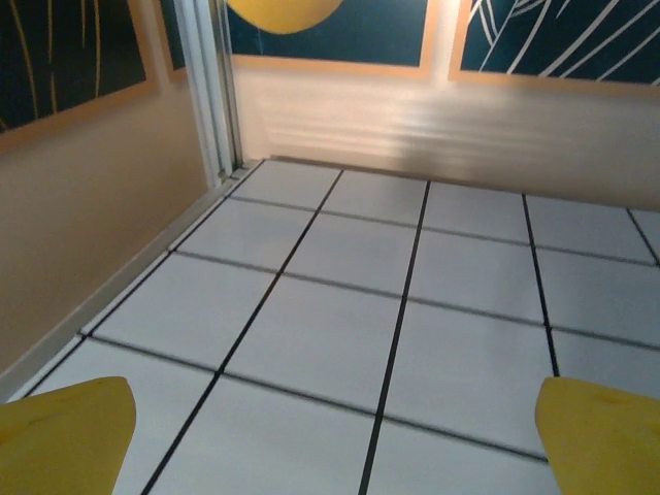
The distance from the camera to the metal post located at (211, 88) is 467 millimeters.
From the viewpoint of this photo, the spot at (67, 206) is 327 millimeters away.
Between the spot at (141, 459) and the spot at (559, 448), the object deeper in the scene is the spot at (141, 459).
